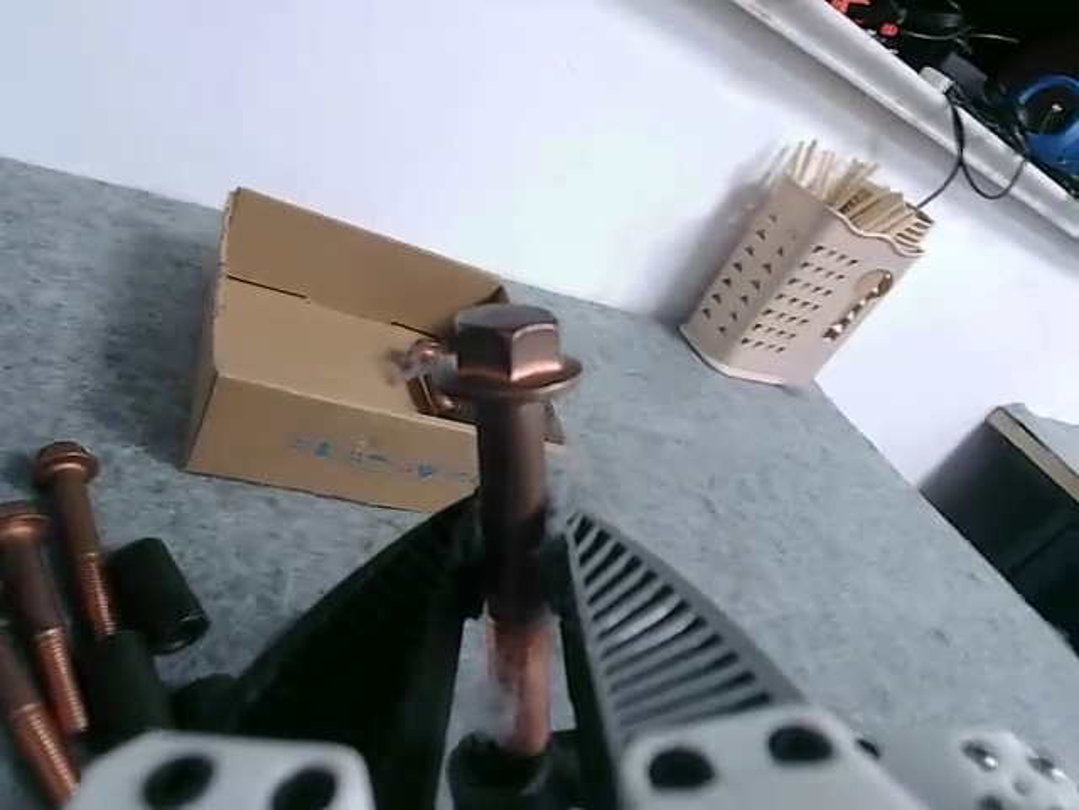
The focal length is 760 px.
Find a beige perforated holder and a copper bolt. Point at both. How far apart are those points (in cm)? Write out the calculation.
Beige perforated holder: at (803, 277), depth ≈ 55.0 cm
Copper bolt: at (64, 464), depth ≈ 24.6 cm
Difference across the image ≈ 36.0 cm
Depth difference = 55.0 - 24.6 = 30.4 cm
Total distance = sqrt(difference across the image^2 + depth difference^2) = sqrt(36.0^2 + 30.4^2) = 47.1 cm
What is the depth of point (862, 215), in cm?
56.6
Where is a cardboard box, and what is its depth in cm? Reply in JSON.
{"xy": [305, 405], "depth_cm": 27.6}
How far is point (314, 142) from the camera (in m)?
0.437
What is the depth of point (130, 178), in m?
0.414
